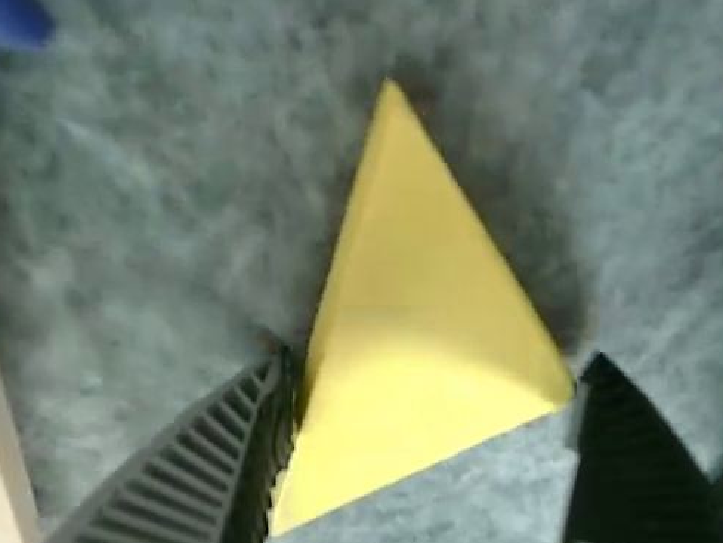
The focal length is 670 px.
**Question:** Along the viewing direction, how far away is the yellow triangle at 416,327 (centimeters)? A rough figure will do.
**Answer:** It's roughly 11 cm from the lens.

**Question:** Along the viewing direction, how far away is the surface at 694,289 (centimeters)? A rough figure will do.
**Answer:** It's roughly 12 cm from the lens.

**Question:** Along the viewing direction, how far away is the surface at 391,43 (centimeters)? A rough figure will do.
**Answer:** It's roughly 9 cm from the lens.

**Question:** Along the viewing direction, how far away is the surface at 358,141 (centimeters)? A rough figure will do.
**Answer:** It's roughly 10 cm from the lens.

